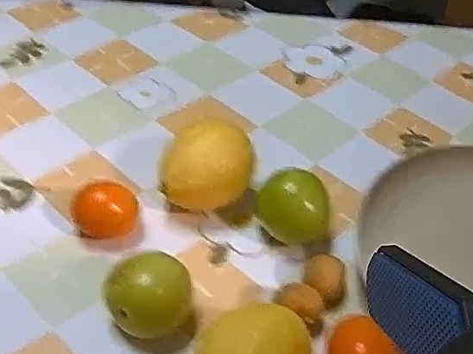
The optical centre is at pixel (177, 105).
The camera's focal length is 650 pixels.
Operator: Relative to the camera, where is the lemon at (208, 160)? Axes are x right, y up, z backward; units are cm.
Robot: (3.0, -3.6, -38.6)
